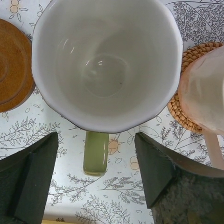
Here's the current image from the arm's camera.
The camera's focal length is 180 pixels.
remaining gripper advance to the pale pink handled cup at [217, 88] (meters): 0.015
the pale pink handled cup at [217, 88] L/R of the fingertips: right
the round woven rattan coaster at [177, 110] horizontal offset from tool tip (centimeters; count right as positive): 9.5
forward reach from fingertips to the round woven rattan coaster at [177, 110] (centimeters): 6.1
